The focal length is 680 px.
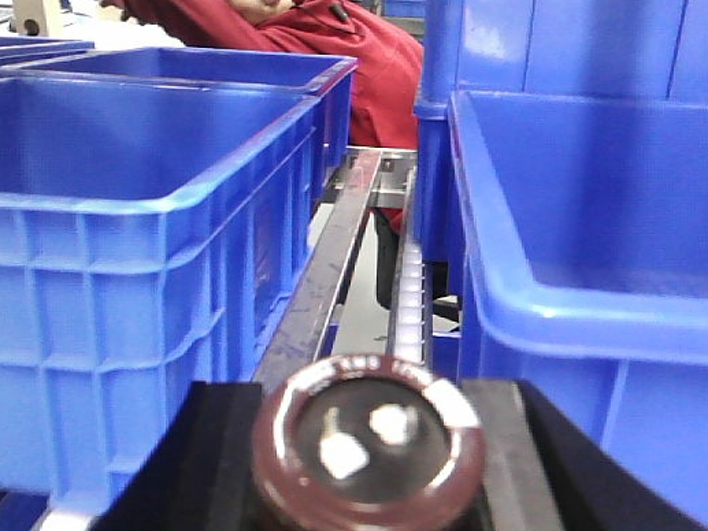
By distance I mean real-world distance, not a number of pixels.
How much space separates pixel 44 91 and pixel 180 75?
1.415 ft

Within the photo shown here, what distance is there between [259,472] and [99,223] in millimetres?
233

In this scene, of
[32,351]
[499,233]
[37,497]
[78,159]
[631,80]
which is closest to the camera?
[499,233]

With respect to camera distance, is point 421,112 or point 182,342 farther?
point 421,112

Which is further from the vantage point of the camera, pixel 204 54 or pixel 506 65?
pixel 204 54

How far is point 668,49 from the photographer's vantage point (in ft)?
2.010

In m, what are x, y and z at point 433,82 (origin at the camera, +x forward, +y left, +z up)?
(0.673, -0.080, 0.183)

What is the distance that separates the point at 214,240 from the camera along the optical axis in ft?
1.166

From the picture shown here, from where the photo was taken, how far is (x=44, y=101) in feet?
2.248

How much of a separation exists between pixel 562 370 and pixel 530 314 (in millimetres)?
27

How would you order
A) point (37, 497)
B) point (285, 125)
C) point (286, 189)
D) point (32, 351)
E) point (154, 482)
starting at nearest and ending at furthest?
point (154, 482) < point (32, 351) < point (37, 497) < point (285, 125) < point (286, 189)

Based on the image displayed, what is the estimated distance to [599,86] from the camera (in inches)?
25.05

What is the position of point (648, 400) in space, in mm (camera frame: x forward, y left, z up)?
(223, -96, -44)

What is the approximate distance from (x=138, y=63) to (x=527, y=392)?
1046 millimetres

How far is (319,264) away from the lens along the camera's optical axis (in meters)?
0.648

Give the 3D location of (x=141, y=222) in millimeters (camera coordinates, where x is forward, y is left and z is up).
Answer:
(292, 91, 19)

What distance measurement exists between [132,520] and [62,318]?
26.0 centimetres

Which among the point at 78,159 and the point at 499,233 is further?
the point at 78,159

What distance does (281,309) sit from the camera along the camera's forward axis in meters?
0.564

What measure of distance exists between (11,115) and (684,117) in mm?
633

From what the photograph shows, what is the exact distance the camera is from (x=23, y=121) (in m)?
0.687

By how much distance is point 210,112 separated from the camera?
0.672 metres

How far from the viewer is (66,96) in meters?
0.682
